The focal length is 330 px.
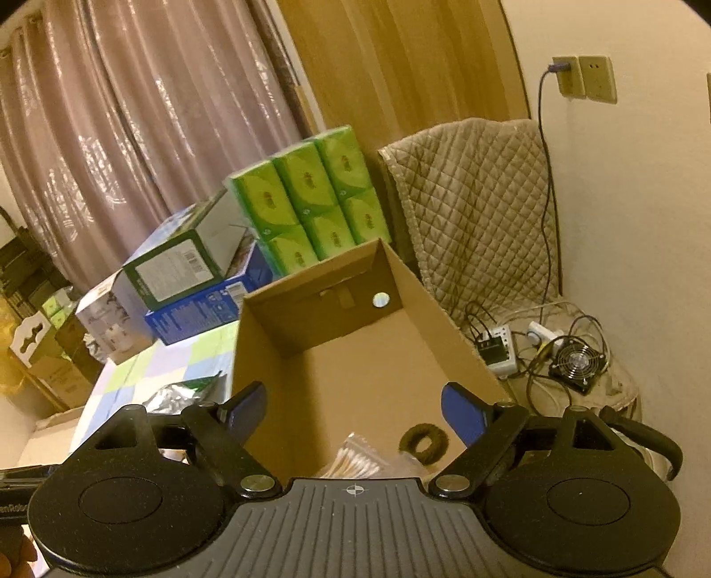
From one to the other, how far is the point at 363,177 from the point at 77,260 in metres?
1.868

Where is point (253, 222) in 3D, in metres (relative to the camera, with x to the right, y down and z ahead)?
(-0.176, -0.152, 0.555)

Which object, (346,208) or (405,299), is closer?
(405,299)

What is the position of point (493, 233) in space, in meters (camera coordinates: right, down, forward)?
(0.332, -0.179, 0.733)

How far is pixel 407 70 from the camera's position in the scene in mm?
572

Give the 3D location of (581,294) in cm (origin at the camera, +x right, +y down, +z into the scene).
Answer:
(59.9, -3.7, 72.9)

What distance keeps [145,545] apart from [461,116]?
0.815 m

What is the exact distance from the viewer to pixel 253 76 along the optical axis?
1135 mm

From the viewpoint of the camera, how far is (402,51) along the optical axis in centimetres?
54.5

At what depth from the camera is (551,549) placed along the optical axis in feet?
0.116

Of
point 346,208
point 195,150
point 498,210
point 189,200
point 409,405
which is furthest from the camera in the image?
point 189,200

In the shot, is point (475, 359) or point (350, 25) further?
point (350, 25)

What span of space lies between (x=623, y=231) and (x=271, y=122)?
136.2cm

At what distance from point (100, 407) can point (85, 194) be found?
137.2cm

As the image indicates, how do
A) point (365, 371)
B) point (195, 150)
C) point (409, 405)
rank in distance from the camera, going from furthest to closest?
point (195, 150)
point (365, 371)
point (409, 405)

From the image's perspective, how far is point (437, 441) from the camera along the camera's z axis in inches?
12.25

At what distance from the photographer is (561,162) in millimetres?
614

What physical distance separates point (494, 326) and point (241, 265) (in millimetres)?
622

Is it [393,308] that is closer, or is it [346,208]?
[393,308]

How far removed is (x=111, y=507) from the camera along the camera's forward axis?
0.131 ft

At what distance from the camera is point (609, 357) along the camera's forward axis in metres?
0.605

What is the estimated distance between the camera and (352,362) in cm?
46.0

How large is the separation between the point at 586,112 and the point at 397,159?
41.9cm
